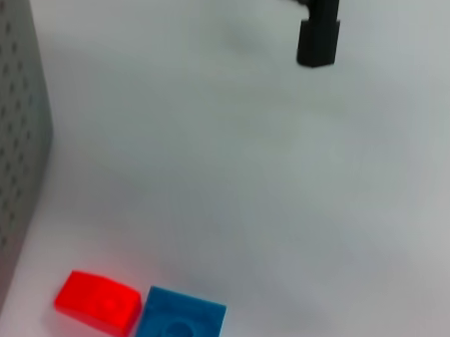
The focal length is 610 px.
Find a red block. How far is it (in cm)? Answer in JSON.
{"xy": [99, 303], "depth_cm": 23.5}
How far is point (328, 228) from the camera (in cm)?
27.7
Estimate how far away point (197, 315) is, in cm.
24.2
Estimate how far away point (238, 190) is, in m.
0.285
